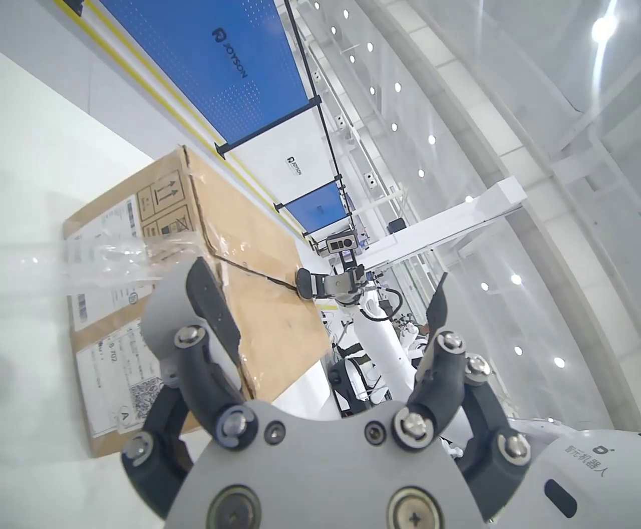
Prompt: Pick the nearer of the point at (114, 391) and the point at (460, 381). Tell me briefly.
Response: The point at (460, 381) is closer to the camera.

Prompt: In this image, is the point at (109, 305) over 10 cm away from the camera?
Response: Yes

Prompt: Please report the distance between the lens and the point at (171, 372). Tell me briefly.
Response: Close to 7.7 cm.

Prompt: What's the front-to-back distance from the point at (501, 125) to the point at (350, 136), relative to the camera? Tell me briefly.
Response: Around 278.4 cm deeper.

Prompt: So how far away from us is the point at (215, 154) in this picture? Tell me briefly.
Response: The depth is 221.4 cm.

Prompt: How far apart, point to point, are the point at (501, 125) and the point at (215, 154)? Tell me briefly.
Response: Straight line: 493.7 cm.

